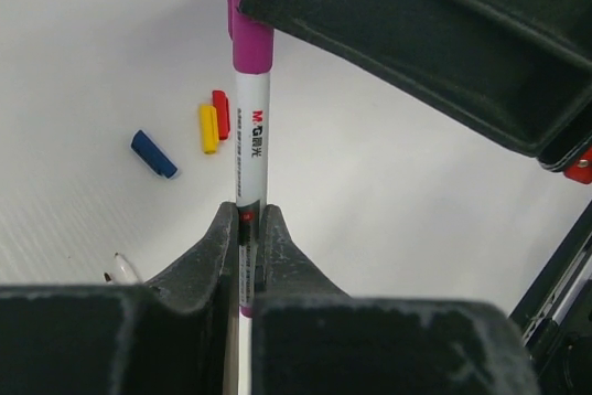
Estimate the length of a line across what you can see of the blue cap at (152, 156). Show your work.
Real span ≈ 4.1 cm
Edge pixels: (134, 136), (171, 176)
Span in the image = √((171 − 134)² + (176 − 136)²) = 54 px
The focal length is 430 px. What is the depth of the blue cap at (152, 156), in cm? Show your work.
Distance from the camera = focal length × real span ÷ span in the image = 430 × 4.1 ÷ 54 = 32.6 cm
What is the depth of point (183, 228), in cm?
32.3
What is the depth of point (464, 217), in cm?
42.3
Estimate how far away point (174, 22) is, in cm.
37.9
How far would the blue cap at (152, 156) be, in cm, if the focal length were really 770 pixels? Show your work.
Distance from the camera = focal length × real span ÷ span in the image = 770 × 4.1 ÷ 54 = 58.5 cm
